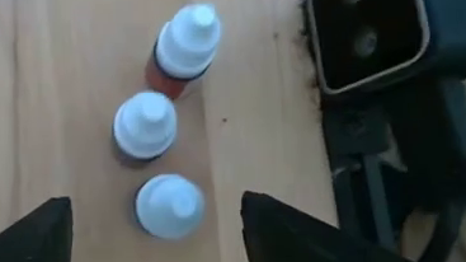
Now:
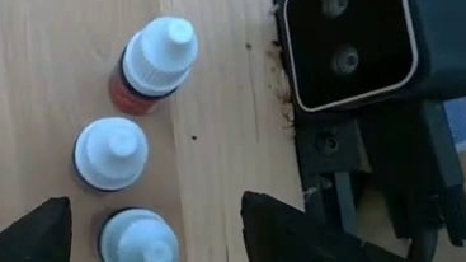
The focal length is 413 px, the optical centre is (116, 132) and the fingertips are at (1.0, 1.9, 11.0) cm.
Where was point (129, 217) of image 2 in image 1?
[159, 177]
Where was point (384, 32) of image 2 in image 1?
[398, 14]
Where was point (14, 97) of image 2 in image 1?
[61, 83]
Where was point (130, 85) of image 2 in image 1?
[162, 69]
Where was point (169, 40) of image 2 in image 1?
[195, 23]
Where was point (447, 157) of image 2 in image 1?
out of view
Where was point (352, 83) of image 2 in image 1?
[371, 63]
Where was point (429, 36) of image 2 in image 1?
[439, 14]
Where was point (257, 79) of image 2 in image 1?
[284, 66]
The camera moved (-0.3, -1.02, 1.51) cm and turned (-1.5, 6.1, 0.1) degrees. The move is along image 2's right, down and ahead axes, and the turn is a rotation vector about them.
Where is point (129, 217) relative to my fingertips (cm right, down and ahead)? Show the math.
Same point in image 1: (159, 177)
Lens distortion: small
Corrected for the turn = (159, 177) rotated by (1.5, -6.1, -0.1) degrees = (115, 166)
Shift in y = 166 - 217 = -51 px
Pixels from centre = 166 - 132 = 34 px
Depth = (focal length * move down - pixels from centre * move ahead) / shift = (413 * (-1.02) - 34 * 1.51) / (-51) = (-421.26 - 51.34) / (-51) = -472.6 / (-51) = 9.3 cm
Right of the camera = (x - centre x) * depth / focal length = (129 - 116) * 9.3 / 413 = 0.3 cm
Down from the camera = (y - centre y) * depth / focal length = (217 - 132) * 9.3 / 413 = 1.9 cm
Offset = (right, down, depth) - fingertips = (0.3, 1.9, 9.3) - (1.0, 1.9, 11.0) = (-0.7, 0.0, -1.7) cm
Between the fingers? yes
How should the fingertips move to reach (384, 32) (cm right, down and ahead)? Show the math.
Same point in image 1: (398, 14)
Lens distortion: small
Corrected for the turn = (398, 14) rotated by (1.5, -6.1, -0.1) degrees = (339, 10)
Shift in x = 339 - 384 = -45 px
Pixels from centre = 339 - 116 = 223 px
Depth = (focal length * move right - pixels from centre * move ahead) / shift = (413 * (-0.3) - 223 * 1.51) / (-45) = (-123.9 - 336.73) / (-45) = -460.63 / (-45) = 10.2 cm
Right of the camera = (x - centre x) * depth / focal length = (384 - 116) * 10.2 / 413 = 6.6 cm
Down from the camera = (y - centre y) * depth / focal length = (32 - 132) * 10.2 / 413 = -2.5 cm
Offset = (right, down, depth) - fingertips = (6.6, -2.5, 10.2) - (1.0, 1.9, 11.0) = (5.6, -4.4, -0.8) cm
Between the fingers? no
